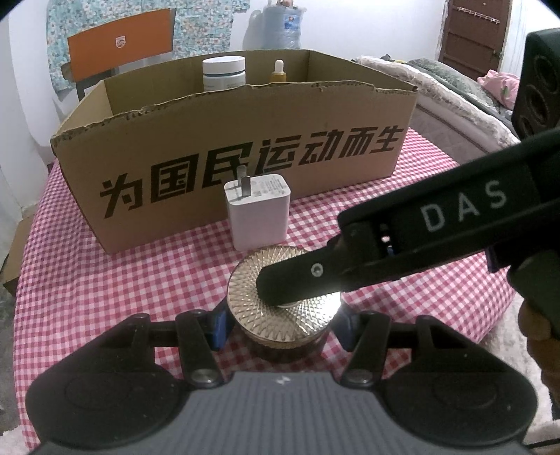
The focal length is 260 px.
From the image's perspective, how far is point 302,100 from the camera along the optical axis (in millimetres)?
168

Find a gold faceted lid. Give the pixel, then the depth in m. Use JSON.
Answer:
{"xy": [252, 280], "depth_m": 0.130}

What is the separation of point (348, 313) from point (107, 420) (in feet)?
0.333

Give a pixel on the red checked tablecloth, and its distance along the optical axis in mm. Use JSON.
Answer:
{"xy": [105, 266], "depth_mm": 184}

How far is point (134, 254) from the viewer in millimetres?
193

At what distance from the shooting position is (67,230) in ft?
0.682

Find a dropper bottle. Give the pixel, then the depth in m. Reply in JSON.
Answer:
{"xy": [279, 72], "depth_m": 0.299}

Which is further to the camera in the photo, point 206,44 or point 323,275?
point 206,44

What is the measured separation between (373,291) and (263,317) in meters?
0.100

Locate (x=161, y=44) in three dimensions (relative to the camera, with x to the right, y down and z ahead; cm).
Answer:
(-50.9, -82.3, 78.4)

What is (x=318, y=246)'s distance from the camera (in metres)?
0.209

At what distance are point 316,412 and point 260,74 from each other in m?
0.406

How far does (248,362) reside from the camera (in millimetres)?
144

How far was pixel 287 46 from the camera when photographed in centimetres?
143.1

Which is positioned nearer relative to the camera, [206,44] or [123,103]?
[123,103]

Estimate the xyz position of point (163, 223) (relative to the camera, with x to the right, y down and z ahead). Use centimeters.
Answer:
(-9.6, -1.2, 19.5)

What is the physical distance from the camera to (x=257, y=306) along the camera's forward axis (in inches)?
4.78

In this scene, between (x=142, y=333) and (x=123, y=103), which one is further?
(x=123, y=103)

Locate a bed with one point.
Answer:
(455,91)

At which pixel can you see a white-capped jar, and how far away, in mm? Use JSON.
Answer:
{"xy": [224, 72], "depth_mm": 254}

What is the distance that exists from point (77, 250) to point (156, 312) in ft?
0.384

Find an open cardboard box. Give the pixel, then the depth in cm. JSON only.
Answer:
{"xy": [245, 154], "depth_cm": 18.4}

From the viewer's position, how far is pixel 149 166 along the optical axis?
0.509 ft
